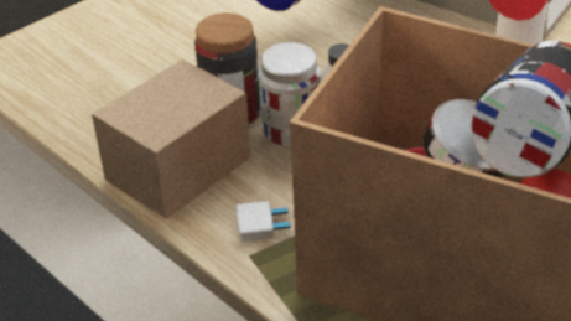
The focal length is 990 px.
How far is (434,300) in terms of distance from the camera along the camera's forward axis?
90.2cm

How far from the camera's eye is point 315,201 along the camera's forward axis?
893 mm

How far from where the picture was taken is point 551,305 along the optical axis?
2.744 ft

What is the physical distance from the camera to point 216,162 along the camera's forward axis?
1.101m

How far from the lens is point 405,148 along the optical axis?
107.2 centimetres

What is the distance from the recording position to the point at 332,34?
4.375 feet

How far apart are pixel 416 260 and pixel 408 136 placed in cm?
21.5

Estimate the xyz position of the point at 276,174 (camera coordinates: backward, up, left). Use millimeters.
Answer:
(-1126, -15, 9)

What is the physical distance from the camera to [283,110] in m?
1.118

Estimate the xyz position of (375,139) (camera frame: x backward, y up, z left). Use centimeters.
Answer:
(-107.3, 2.3, -9.8)

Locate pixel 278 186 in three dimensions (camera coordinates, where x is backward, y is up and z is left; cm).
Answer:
(-111.0, -2.9, 0.8)

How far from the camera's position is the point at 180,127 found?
1.045 meters

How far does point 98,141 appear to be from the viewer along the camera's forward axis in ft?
3.576
